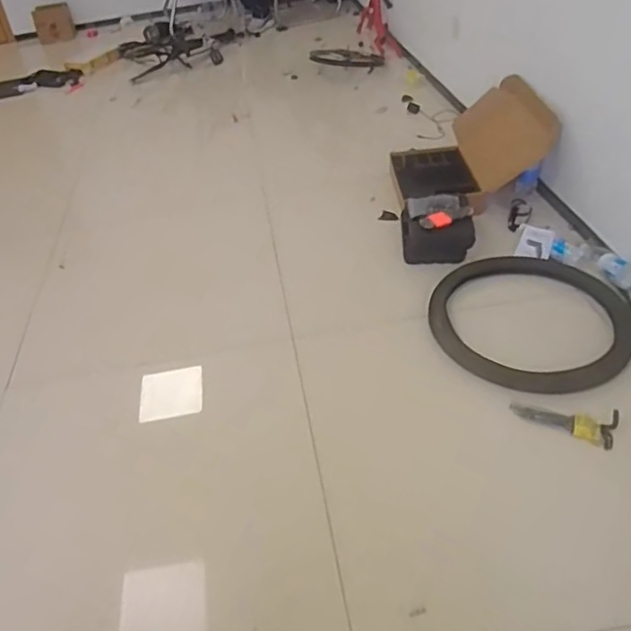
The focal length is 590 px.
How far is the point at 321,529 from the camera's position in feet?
4.090

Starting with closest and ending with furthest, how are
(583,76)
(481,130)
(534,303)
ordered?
(534,303)
(583,76)
(481,130)

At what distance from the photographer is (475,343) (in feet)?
5.013

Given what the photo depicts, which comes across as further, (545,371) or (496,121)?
(496,121)

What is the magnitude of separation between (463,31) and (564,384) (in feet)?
5.198

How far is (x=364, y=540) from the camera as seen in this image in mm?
1223

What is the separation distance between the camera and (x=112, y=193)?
89.30 inches

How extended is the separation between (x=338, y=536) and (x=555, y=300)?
0.841 m

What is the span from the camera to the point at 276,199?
2203mm

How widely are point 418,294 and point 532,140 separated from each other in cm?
62.2

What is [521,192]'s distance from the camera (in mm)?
1987

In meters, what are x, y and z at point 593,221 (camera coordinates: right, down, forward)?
(0.809, -0.282, 1.790)

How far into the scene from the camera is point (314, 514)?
1.270 meters

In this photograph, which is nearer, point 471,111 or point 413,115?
point 471,111

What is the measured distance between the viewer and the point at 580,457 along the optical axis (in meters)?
1.289

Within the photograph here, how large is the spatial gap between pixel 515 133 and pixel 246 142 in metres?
1.258

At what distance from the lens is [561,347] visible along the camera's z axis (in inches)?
58.78

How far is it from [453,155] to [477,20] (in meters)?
0.632

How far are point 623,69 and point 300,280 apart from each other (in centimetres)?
110.3

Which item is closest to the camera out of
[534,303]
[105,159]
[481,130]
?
[534,303]

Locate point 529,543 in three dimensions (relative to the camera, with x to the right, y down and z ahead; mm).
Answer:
(383, 406, 1167)

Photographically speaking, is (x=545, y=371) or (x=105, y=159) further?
(x=105, y=159)

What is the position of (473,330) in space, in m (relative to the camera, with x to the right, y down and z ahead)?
(0.398, 0.030, 1.562)
